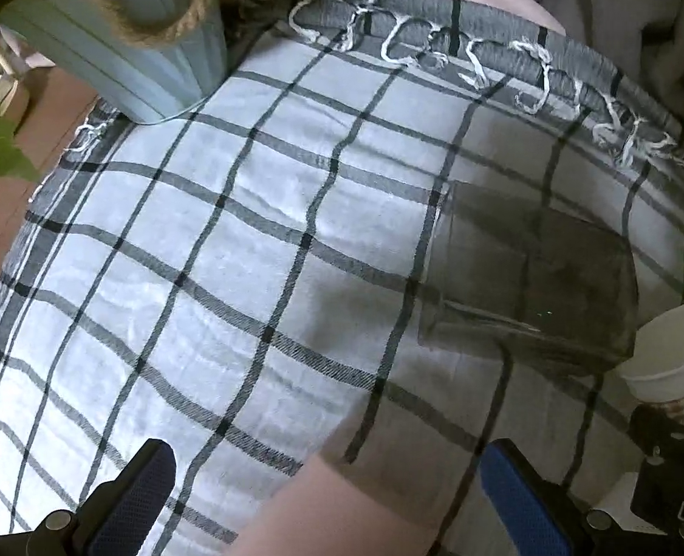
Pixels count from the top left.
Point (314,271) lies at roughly 19.2 cm from the camera.
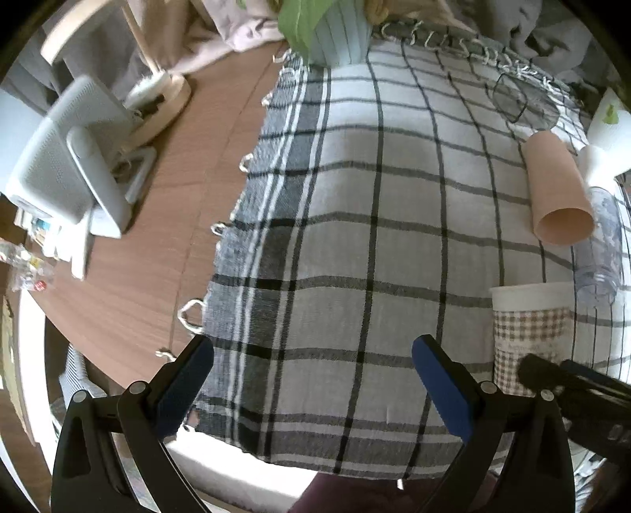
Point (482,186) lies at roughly 18.4 cm from the camera.
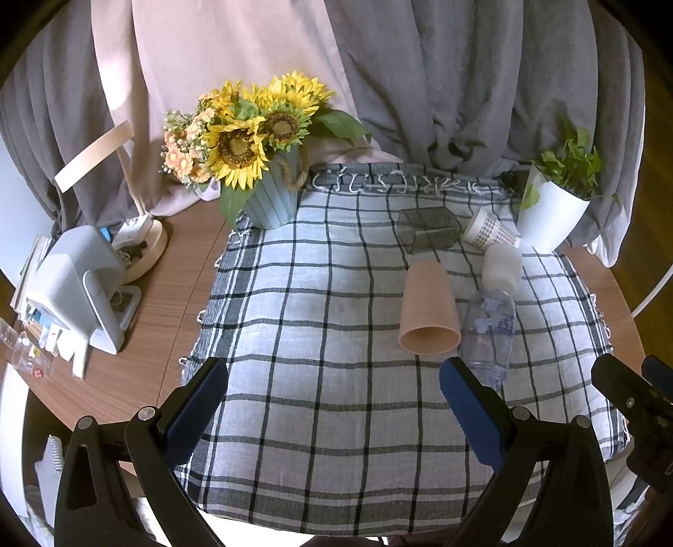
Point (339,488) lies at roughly 21.6 cm from the camera.
